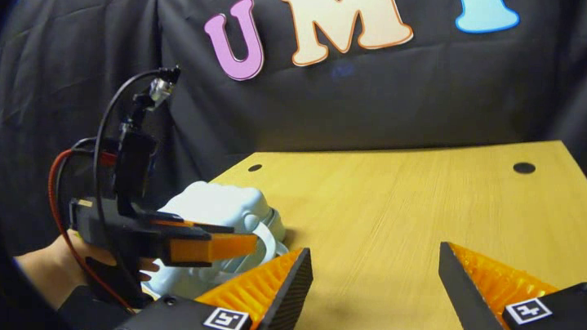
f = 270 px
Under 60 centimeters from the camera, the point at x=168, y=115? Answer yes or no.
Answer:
no
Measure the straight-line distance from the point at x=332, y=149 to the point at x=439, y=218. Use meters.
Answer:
Estimated: 0.482 meters.
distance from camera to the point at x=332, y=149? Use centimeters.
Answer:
Roughly 86.3 centimeters from the viewpoint.
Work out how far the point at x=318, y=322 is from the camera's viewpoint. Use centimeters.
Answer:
Its depth is about 33.3 centimeters.
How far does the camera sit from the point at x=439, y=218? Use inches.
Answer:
Looks like 17.3 inches.
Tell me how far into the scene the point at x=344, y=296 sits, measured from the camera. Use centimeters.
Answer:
That's 36.4 centimeters.
